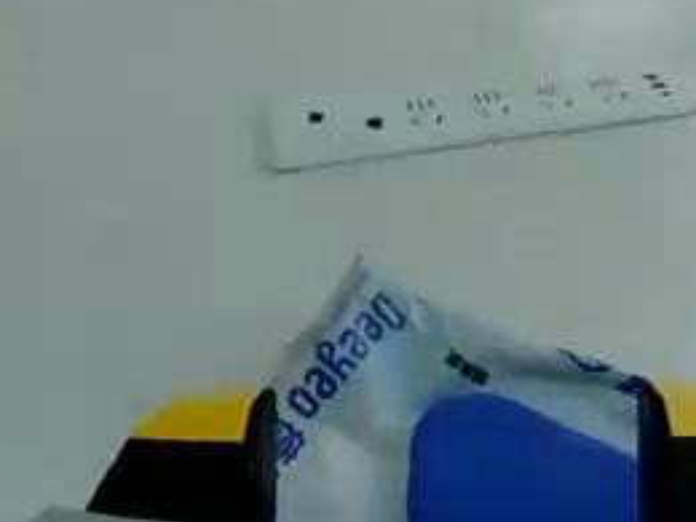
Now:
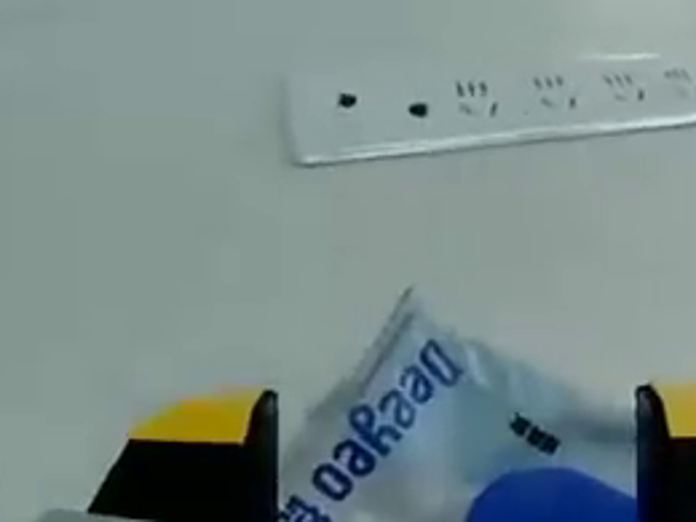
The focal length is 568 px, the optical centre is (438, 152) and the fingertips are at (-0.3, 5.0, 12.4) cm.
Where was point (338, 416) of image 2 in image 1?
[307, 349]
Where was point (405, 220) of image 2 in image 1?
[364, 210]
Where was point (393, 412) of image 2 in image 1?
[350, 346]
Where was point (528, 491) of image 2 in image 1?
[466, 416]
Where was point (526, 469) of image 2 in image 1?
[461, 396]
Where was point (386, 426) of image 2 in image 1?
[345, 358]
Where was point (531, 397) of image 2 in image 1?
[462, 338]
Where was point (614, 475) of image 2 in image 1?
[539, 403]
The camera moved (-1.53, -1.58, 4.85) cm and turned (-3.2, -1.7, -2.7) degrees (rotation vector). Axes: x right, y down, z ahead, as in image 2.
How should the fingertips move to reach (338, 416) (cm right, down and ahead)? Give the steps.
Match in image 1: (307, 349)
Lens distortion: too large to triangulate
Depth ≈ 14.1 cm
Right of the camera ≈ -2.7 cm
Down from the camera ≈ 7.2 cm
Offset = (right, down, depth) − fingertips = (-2.7, 7.2, 14.1) − (-0.3, 5.0, 12.4) = (-2.4, 2.2, 1.7) cm
Between the fingers? no
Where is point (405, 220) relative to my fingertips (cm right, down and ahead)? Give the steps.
Match in image 1: (364, 210)
Lens distortion: small
Corrected for the turn = (364, 210) rotated by (3.2, 1.7, 2.7) degrees = (379, 175)
Shift in y = 175 − 220 = -45 px
Pixels from centre = 175 − 152 = 23 px
Depth = (focal length × move down − pixels from centre × move ahead) / shift = (568 × (-1.58) − 23 × 4.85) / (-45) = (-897.44 − 111.55) / (-45) = -1008.99 / (-45) = 22.4 cm
Right of the camera = (x − centre x) × depth / focal length = (405 − 438) × 22.4 / 568 = -1.3 cm
Down from the camera = (y − centre y) × depth / focal length = (220 − 152) × 22.4 / 568 = 2.7 cm
Offset = (right, down, depth) − fingertips = (-1.3, 2.7, 22.4) − (-0.3, 5.0, 12.4) = (-1.0, -2.3, 10.0) cm
Between the fingers? no
